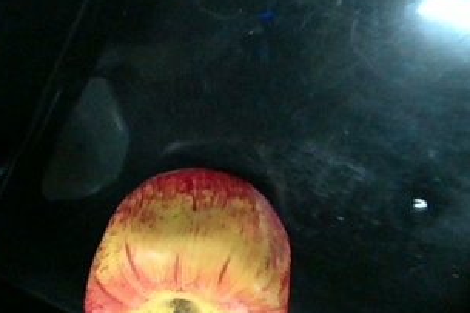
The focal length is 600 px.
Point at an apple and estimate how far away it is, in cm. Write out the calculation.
Position in the image: (190, 275)
Edge pixels: (90, 273), (286, 303)
Span in the image = sqrt((286 - 90)^2 + (303 - 273)^2) = 198 px
Physical span: about 6.0 cm
Depth = focal length * physical span / span in the image = 600 * 6.0 / 198 = 18.2 cm
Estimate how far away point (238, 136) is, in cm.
23.2
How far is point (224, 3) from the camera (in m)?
0.221
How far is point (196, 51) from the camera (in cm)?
22.5
